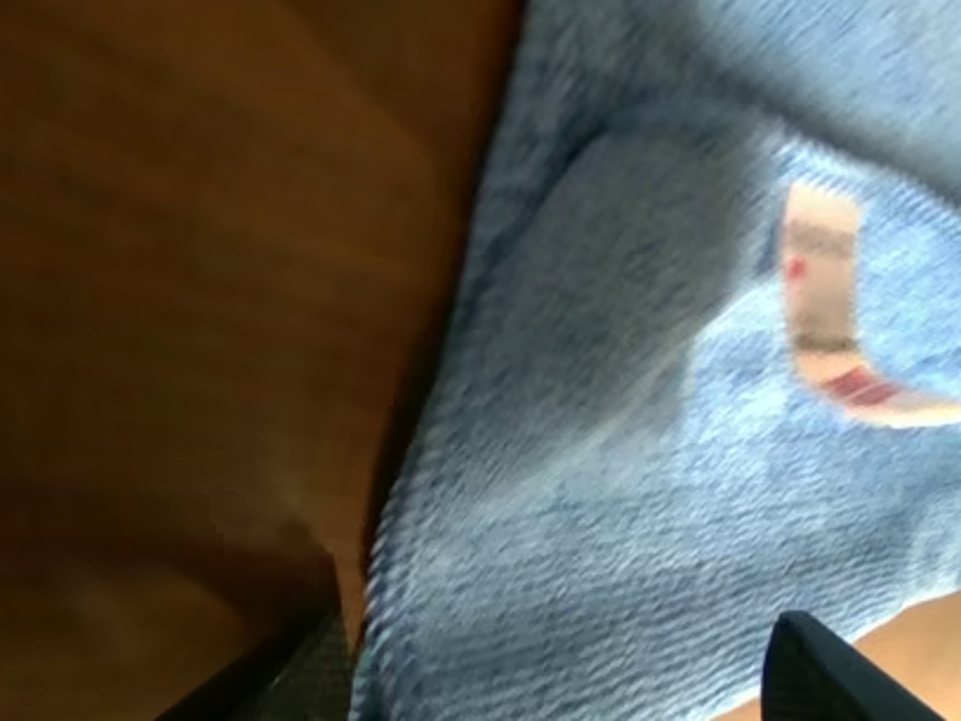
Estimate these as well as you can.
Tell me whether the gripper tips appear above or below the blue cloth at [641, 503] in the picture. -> In the picture, the gripper tips are below the blue cloth at [641, 503].
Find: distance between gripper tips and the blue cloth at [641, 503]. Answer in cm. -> The fingertips are 3.6 cm from the blue cloth at [641, 503].
